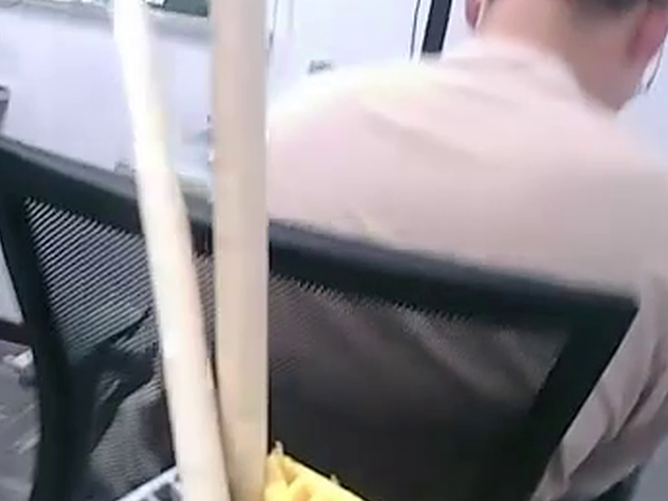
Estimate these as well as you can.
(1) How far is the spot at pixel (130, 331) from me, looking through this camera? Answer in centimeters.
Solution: around 65.5 cm
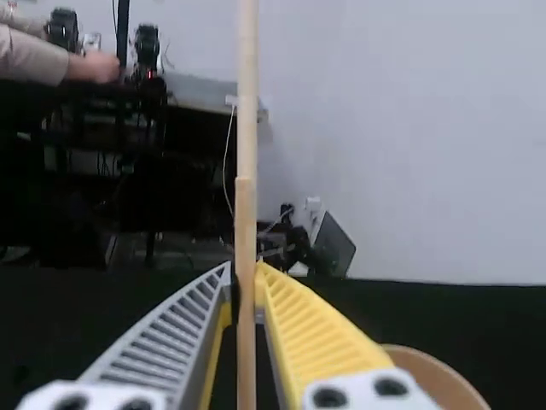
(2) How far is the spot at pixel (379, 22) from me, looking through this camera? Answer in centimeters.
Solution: around 112.1 cm
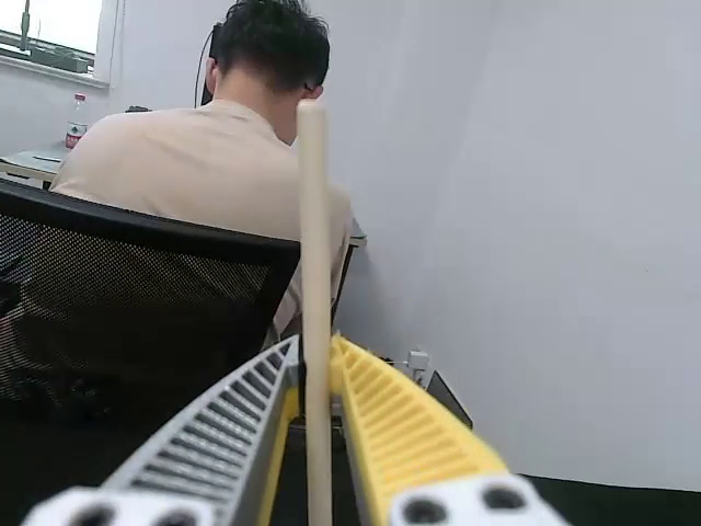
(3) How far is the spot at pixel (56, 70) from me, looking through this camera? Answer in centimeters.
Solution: around 237.9 cm
